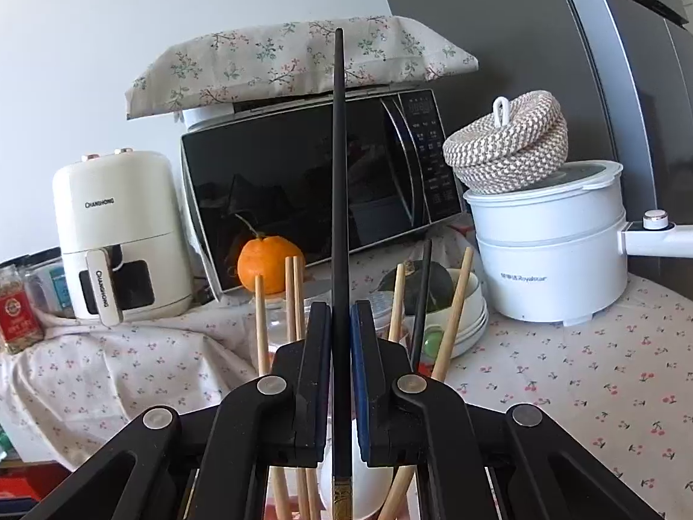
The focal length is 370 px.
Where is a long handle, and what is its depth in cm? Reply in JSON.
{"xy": [97, 260], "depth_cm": 45.1}
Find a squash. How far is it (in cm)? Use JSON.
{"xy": [264, 257], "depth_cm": 42.6}
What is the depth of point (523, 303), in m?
0.419
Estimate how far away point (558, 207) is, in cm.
36.2
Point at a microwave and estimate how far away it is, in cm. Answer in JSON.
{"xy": [257, 167], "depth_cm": 53.8}
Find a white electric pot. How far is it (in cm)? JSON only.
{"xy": [555, 244], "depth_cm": 37.3}
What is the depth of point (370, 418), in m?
0.073
